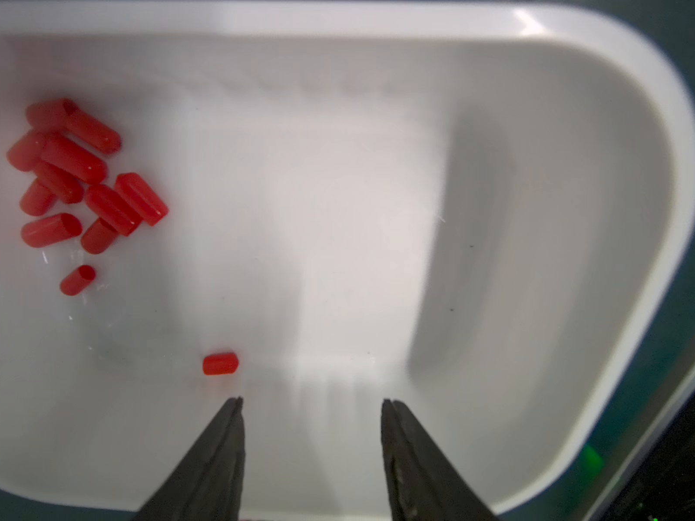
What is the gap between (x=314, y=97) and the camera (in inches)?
4.58

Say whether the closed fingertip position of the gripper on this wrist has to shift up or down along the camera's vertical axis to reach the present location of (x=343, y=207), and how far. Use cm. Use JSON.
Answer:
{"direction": "up", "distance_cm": 7.2}

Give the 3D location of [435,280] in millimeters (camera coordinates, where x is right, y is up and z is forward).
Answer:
(43, -9, 153)

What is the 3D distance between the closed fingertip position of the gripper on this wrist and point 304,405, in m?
0.083

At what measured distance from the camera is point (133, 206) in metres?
0.122

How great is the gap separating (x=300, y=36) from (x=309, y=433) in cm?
17.0

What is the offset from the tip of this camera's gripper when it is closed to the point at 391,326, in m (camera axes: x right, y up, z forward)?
(0.033, 0.015, 0.067)

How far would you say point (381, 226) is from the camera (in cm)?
14.0

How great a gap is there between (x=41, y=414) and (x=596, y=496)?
0.357m

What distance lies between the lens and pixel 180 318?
5.97 inches

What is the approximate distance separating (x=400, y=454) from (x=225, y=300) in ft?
0.355

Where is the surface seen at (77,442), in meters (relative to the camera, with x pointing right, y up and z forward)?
(-0.128, -0.081, 0.126)

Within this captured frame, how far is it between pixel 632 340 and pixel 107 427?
0.221 meters

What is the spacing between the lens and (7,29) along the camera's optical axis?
0.194 feet

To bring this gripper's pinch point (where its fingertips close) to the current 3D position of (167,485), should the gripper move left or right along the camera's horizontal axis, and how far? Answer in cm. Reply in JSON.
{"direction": "left", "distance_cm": 2.8}

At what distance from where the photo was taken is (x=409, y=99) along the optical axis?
0.120 metres

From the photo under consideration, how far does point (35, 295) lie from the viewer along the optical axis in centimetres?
13.6

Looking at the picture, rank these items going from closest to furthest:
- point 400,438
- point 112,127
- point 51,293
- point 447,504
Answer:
point 447,504, point 400,438, point 112,127, point 51,293

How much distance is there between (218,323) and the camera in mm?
155

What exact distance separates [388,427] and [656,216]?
0.093m

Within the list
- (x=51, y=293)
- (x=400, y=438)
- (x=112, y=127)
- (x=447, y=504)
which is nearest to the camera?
(x=447, y=504)

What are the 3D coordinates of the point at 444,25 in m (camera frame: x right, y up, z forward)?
(0.019, 0.045, 0.061)

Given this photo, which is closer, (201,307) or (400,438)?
(400,438)

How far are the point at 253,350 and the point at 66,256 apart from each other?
106 millimetres

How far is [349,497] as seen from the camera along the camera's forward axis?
142mm

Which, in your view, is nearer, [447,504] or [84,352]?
[447,504]

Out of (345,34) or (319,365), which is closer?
(345,34)
